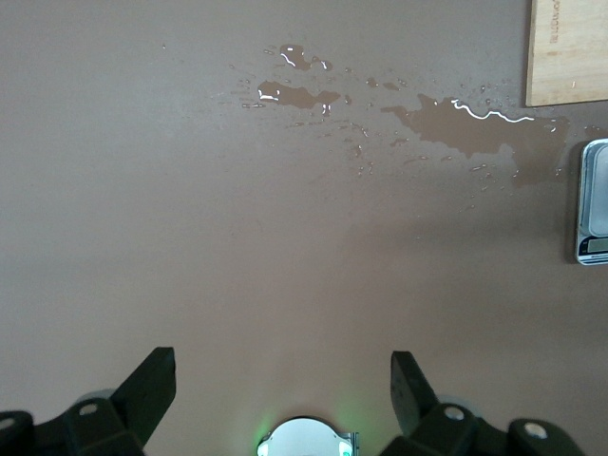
Query: Estimate the true distance between point (222, 129) and point (468, 64).
(A) 25.8 centimeters
(B) 39.0 centimeters
Result: B
Query: Estimate the true distance between point (494, 242) and point (388, 332).
(A) 15.4 centimeters
(B) 24.1 centimeters
(C) 9.8 centimeters
(D) 6.2 centimeters
Result: B
Query: Estimate the true distance between point (180, 379) and point (463, 322).
(A) 54.2 centimeters
(B) 101.9 centimeters
Result: A
Query: What depth would a depth sensor at the camera report for point (463, 322)?
(A) 66.0 centimeters
(B) 32.8 centimeters
Result: A
Query: how far away is point (468, 64) from the camera in this shot
(A) 34.1 centimeters
(B) 88.8 centimeters
(C) 143.4 centimeters
(D) 55.0 centimeters
Result: D
